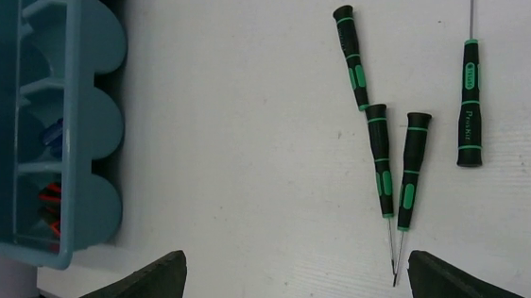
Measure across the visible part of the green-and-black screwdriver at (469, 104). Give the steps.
Real span ≈ 12.3 cm
Edges: (469, 12), (469, 166)
Span in pixels = 166 - 12 = 154 px
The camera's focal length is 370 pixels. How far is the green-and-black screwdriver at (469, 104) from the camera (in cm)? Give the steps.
Distance from the camera = focal length * real span / span in pixels = 370 * 12.3 / 154 = 29.6 cm
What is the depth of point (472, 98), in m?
0.277
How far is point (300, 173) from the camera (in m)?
0.373
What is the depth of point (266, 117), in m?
0.399
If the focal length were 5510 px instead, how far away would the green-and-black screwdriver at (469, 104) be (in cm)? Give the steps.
Distance from the camera = focal length * real span / span in pixels = 5510 * 12.3 / 154 = 440.1 cm
